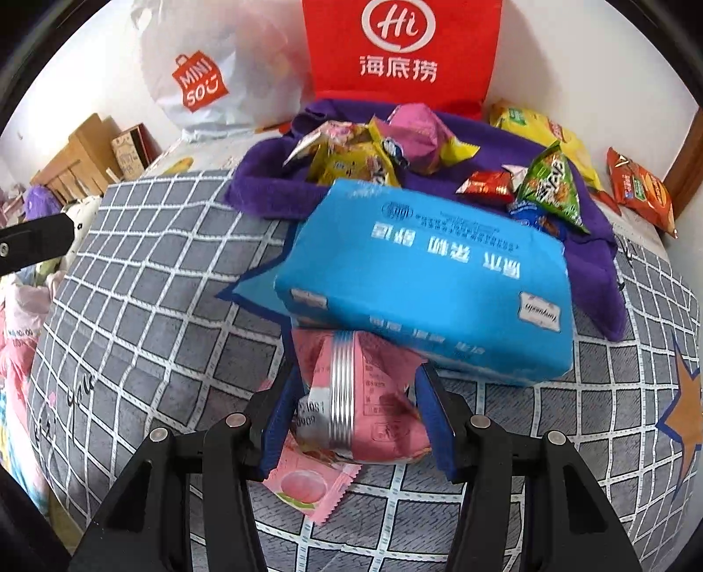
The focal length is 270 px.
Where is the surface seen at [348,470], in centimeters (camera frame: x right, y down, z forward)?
(-0.4, 8.8, 12.0)

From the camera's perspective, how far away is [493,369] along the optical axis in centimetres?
12.8

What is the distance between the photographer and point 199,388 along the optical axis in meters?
0.151

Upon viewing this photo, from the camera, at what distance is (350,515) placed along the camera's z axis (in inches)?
4.44

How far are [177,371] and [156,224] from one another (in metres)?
0.182

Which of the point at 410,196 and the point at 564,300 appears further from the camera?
the point at 410,196

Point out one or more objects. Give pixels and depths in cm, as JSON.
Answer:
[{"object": "purple towel", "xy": [273, 193], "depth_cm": 19.3}, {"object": "puffy pink snack packet", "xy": [377, 414], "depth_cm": 9.5}, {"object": "blue tissue pack", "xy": [431, 281], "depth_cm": 11.9}, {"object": "flat pink peach-print sachet", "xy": [307, 484], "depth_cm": 11.5}]

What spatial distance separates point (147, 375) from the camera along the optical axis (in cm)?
15.3

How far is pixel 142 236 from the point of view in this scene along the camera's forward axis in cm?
22.7

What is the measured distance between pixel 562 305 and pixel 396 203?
105mm

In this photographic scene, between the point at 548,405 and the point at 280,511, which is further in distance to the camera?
the point at 548,405

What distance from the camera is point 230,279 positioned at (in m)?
0.192

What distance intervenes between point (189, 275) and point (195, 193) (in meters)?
0.114

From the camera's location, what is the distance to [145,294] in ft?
0.620

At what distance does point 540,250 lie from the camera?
0.411ft

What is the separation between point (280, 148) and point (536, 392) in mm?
298

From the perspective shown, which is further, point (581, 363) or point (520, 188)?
point (520, 188)

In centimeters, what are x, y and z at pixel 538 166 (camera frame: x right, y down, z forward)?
(16.0, -11.7, 17.8)
